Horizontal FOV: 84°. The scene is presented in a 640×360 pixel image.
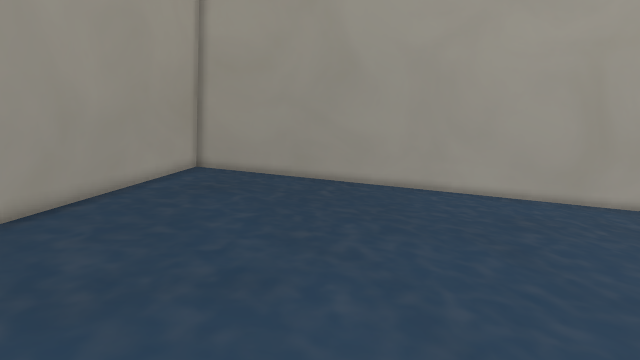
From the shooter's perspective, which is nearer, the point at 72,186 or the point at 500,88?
the point at 72,186

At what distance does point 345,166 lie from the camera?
1285 mm

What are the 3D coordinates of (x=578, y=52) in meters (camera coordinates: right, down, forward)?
(0.816, -0.403, 1.133)

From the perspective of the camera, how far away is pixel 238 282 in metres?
0.49

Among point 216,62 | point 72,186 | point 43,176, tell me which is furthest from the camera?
point 216,62

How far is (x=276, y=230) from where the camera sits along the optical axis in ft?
2.33

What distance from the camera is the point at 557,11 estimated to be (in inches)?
44.11

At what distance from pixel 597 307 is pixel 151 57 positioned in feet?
3.70

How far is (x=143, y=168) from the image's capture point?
102.4cm

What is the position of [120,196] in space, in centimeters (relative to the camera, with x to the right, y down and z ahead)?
(-47.9, 4.0, 86.1)

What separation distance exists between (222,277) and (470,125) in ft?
3.32

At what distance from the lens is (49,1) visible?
67.7cm

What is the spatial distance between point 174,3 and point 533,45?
3.716 ft

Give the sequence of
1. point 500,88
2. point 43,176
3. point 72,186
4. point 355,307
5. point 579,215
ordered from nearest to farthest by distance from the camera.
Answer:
1. point 355,307
2. point 43,176
3. point 72,186
4. point 579,215
5. point 500,88

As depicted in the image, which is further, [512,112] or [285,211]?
[512,112]

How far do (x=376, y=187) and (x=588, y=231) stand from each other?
59.2 centimetres

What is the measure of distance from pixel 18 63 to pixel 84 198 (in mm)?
308

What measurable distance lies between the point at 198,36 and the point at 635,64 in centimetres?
143.0

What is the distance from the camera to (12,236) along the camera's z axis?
57.7 cm

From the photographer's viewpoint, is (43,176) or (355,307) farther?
(43,176)

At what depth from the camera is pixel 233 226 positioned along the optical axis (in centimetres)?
71.2

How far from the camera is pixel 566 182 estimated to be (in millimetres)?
1204

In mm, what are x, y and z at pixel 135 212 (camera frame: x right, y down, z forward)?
(-386, 68, 750)
